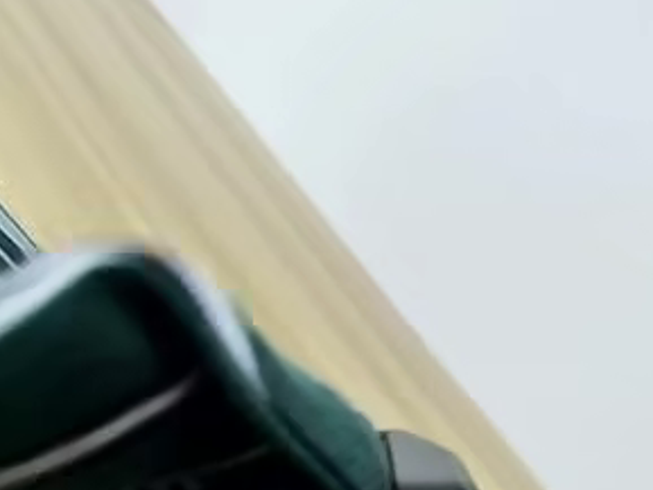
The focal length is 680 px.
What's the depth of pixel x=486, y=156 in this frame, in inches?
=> around 26.9 in
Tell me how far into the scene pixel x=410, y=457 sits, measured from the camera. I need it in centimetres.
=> around 7.6 cm
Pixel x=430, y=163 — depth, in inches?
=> around 27.6 in
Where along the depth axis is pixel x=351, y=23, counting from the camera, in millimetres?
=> around 758 mm
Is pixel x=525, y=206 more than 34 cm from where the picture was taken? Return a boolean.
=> true
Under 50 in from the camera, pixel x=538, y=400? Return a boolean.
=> true
